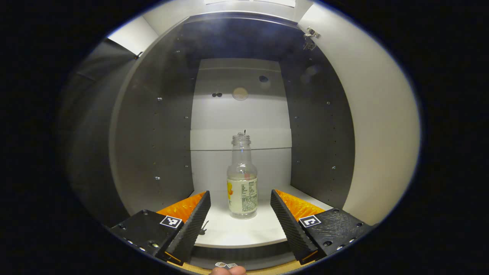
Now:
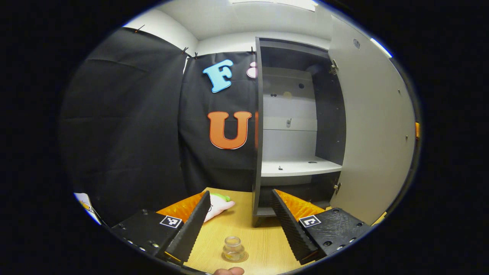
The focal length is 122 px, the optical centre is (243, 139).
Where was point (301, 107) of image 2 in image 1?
[263, 110]
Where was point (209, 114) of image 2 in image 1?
hidden
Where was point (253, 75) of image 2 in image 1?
hidden
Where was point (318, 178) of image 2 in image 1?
hidden
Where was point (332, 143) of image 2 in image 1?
[320, 169]
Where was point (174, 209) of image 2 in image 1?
on the gripper
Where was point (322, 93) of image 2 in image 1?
[297, 84]
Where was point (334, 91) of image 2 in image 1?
[317, 74]
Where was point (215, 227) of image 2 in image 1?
out of view
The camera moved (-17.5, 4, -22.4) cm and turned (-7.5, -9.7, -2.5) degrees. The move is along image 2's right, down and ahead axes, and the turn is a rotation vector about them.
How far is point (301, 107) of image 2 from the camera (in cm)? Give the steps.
In image 1: (263, 110)
Lens distortion: too large to triangulate
Depth ~ 57.8 cm
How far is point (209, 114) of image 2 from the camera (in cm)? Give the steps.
In image 1: hidden, so can't triangulate
Depth ~ 79.6 cm
